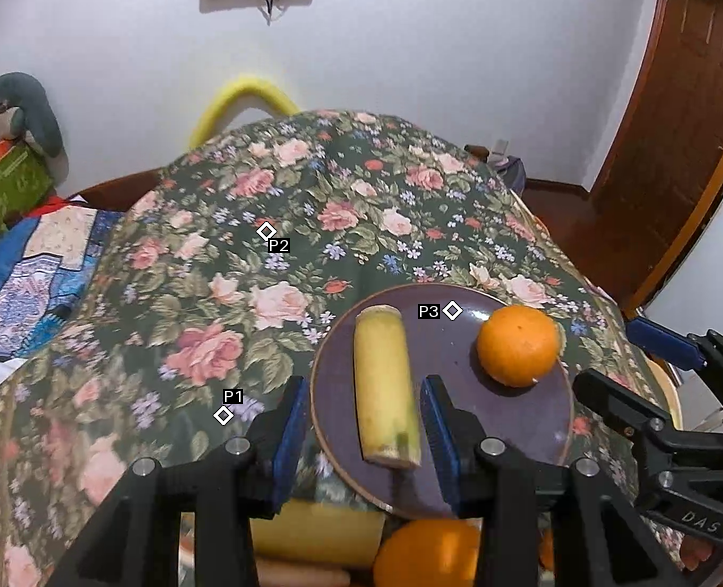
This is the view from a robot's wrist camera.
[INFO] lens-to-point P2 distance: 34.2 centimetres
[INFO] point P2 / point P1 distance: 21.0 centimetres
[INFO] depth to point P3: 26.9 centimetres
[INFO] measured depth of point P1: 19.5 centimetres
